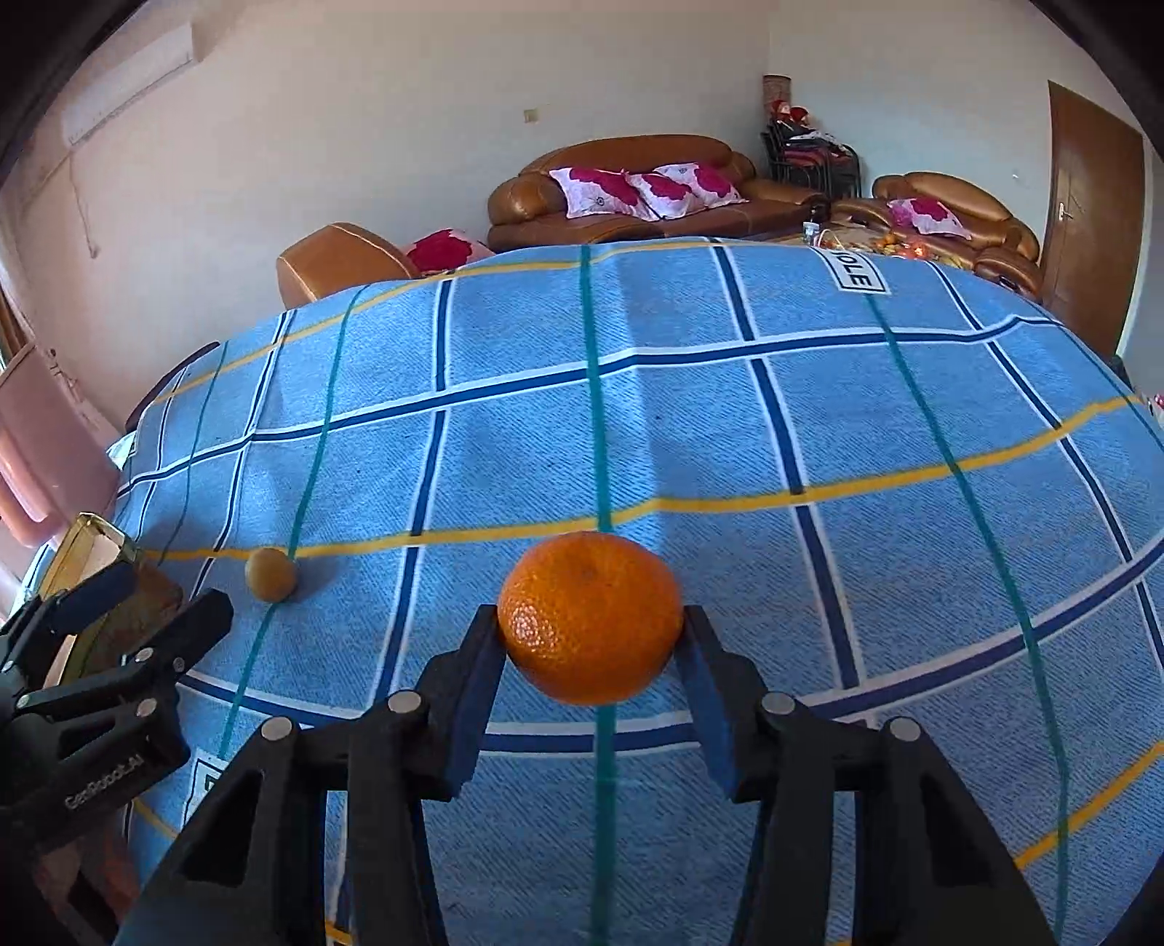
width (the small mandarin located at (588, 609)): 43 millimeters
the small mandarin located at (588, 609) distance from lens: 97 millimeters
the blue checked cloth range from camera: 158 millimeters
